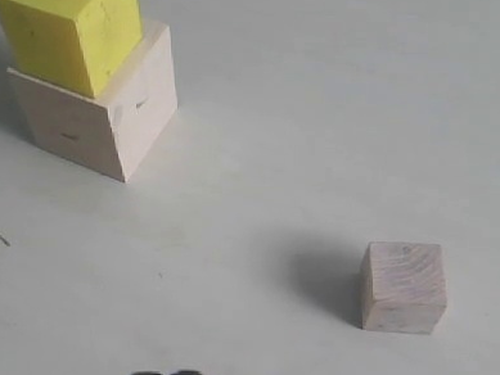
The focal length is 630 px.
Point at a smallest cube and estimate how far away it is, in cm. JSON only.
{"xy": [405, 281], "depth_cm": 35.3}
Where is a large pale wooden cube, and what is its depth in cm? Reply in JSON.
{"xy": [107, 132], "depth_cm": 41.6}
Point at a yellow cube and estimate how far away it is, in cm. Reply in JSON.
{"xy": [67, 12], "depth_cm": 34.9}
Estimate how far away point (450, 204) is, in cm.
42.0
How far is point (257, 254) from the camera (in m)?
0.418
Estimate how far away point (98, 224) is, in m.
0.446
